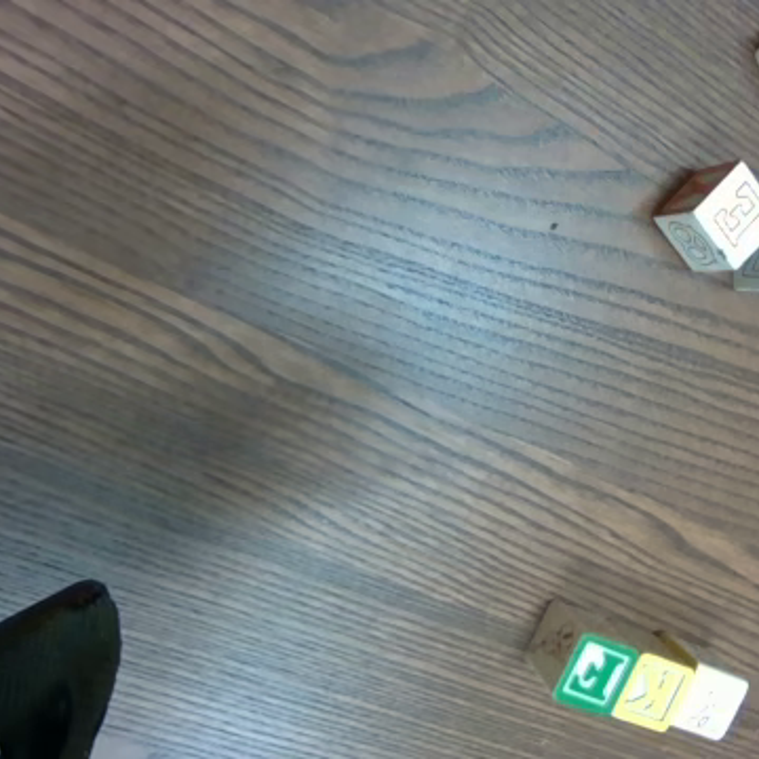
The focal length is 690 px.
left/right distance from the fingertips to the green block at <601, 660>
5.5 centimetres right
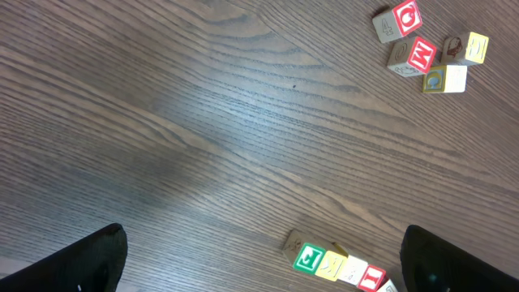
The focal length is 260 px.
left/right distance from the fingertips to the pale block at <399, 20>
14.0 centimetres right
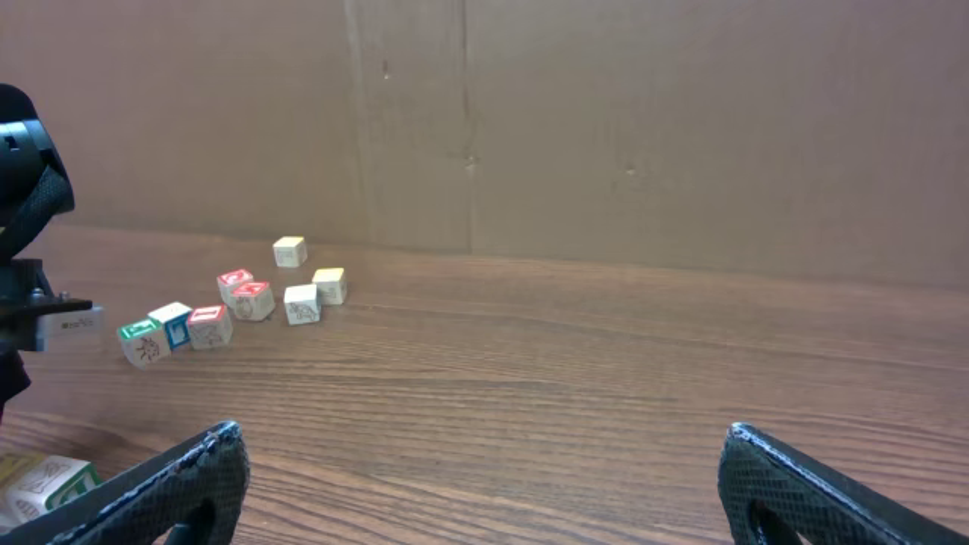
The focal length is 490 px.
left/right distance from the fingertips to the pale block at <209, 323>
25.4 centimetres left
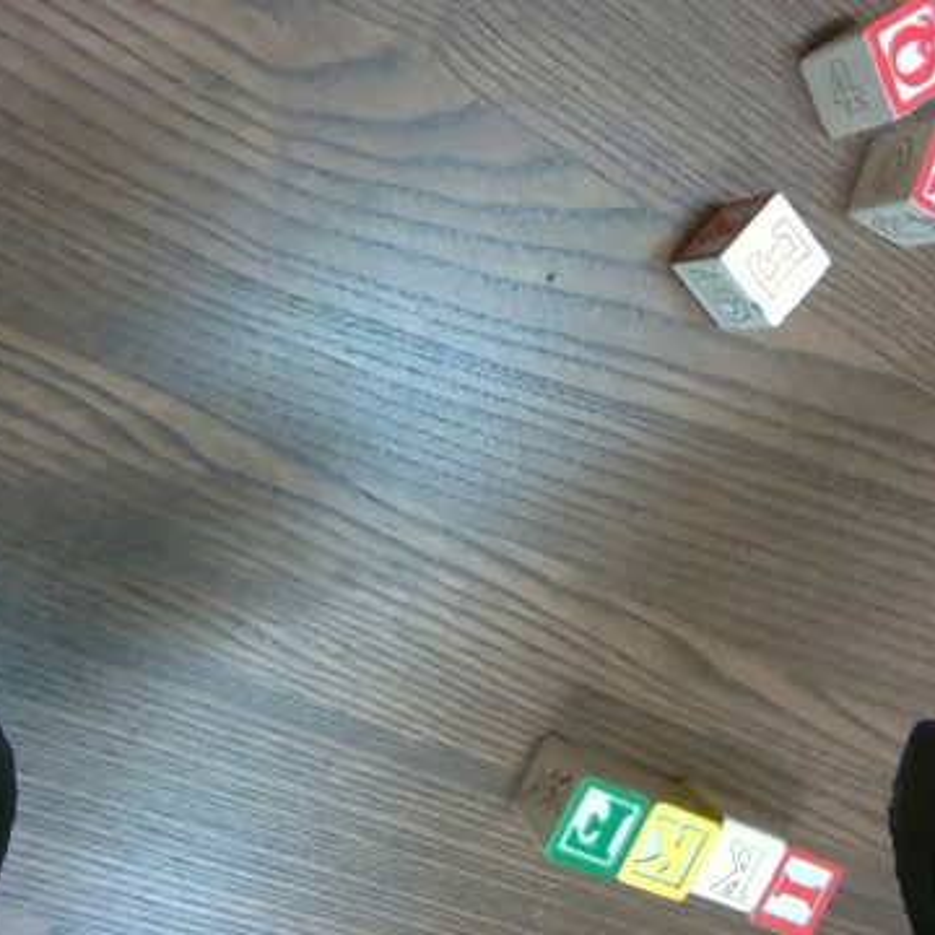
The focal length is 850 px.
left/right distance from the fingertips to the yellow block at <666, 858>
7.5 centimetres right
